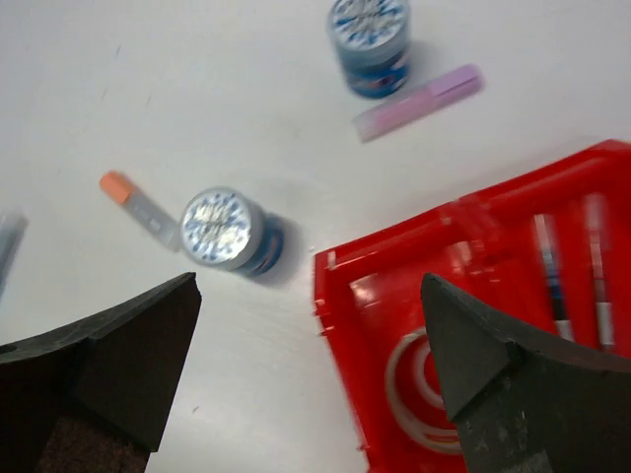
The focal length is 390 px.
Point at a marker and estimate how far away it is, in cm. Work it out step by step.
Position in the image: (116, 186)
Edge pixels: (135, 219), (151, 200)
Size in pixels = √((151 - 135)² + (219 - 200)²) = 25 px
Physical size ≈ 2.4 cm
Distance from the camera = focal length · physical size / size in pixels = 390 · 2.4 / 25 = 37.4 cm
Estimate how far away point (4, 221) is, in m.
0.422
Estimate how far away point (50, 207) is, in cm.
42.6
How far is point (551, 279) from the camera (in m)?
0.293
